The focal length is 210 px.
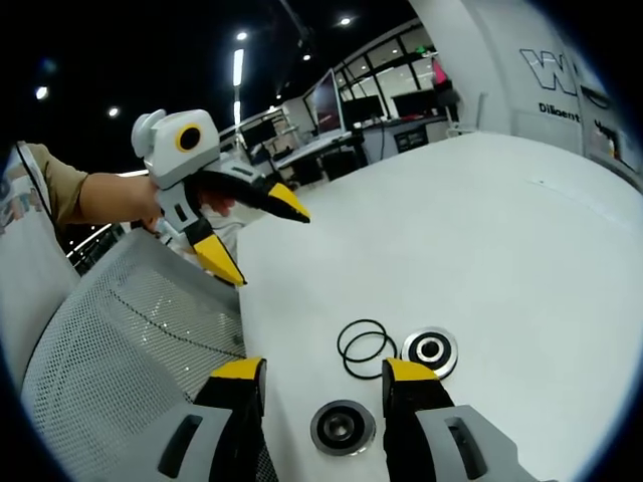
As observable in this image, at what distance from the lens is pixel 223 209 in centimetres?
21.7

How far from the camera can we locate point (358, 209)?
374 millimetres

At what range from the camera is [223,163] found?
19.0 cm

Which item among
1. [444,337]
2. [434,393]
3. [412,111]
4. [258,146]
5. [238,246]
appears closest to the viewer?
[434,393]

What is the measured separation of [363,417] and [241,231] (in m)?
0.494

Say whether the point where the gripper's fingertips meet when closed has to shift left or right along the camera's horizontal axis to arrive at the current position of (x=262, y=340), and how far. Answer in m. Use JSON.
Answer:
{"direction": "left", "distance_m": 0.069}

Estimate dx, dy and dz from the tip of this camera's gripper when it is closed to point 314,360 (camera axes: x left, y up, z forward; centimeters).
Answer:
(1.2, -3.1, 4.4)

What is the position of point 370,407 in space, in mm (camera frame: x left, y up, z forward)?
(-33, -109, 121)

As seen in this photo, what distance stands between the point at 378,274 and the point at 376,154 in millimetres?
1769

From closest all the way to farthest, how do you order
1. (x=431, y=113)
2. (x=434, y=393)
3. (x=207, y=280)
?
(x=434, y=393)
(x=207, y=280)
(x=431, y=113)

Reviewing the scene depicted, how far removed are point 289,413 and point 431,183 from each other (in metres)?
0.432

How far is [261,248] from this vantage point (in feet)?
1.262

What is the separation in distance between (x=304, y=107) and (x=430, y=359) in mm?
4522

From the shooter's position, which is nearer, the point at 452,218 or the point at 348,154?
the point at 452,218

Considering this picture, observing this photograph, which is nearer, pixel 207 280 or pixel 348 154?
pixel 207 280

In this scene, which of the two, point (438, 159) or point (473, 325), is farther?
point (438, 159)

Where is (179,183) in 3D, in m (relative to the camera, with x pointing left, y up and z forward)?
(0.141, 0.070, 0.163)

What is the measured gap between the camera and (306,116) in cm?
354.3

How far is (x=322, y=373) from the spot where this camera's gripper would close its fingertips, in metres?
0.050

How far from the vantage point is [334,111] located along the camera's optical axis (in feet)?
1.881

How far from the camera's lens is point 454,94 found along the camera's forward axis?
4.297 feet

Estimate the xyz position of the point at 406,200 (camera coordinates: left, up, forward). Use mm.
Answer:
(-144, 96, 343)

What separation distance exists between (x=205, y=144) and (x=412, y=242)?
257 mm

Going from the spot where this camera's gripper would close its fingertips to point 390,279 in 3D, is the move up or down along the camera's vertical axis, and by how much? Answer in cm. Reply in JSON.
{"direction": "up", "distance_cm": 3.5}

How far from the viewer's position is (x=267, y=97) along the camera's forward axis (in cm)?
318.9

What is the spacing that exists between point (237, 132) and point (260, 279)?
14.184 feet

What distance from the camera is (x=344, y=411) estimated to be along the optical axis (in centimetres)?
11.1
